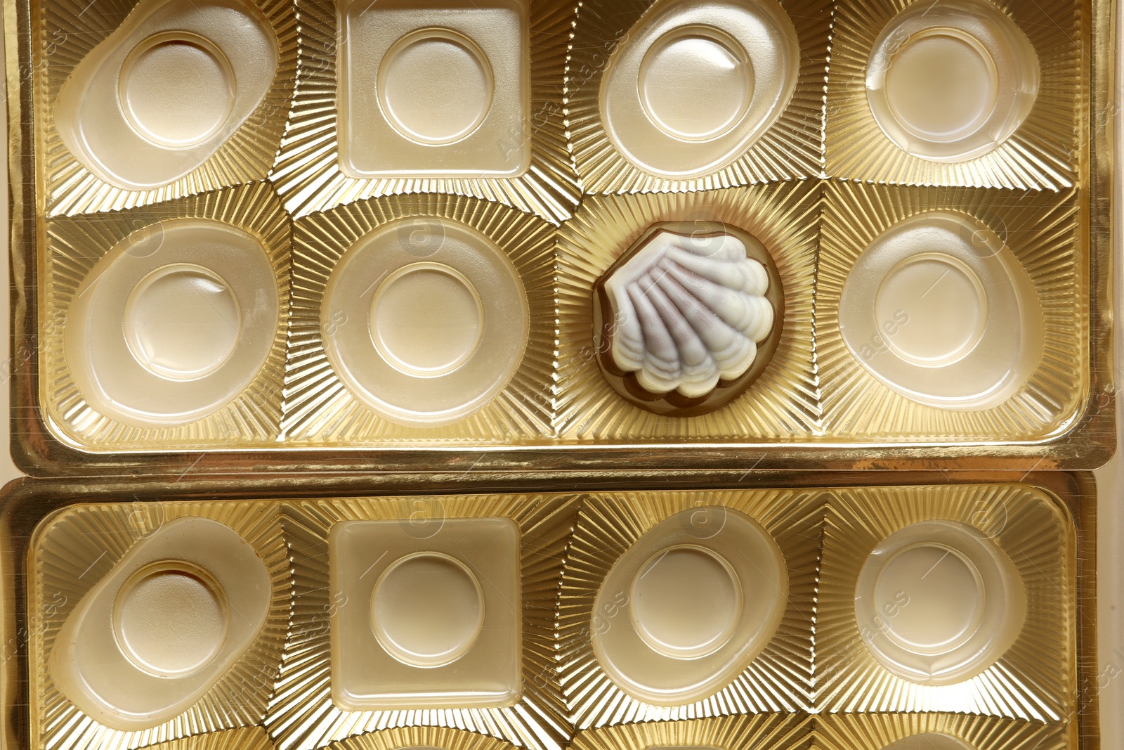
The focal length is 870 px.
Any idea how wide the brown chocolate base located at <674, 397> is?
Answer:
about 1.1 inches
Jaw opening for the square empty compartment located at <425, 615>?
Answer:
about 1.2 inches
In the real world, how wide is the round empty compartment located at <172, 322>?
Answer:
about 1.2 inches
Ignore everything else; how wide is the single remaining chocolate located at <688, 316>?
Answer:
about 1.2 inches
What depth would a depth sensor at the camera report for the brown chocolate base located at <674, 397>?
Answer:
about 5.3 inches
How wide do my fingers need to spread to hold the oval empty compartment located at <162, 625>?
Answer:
about 0.9 inches
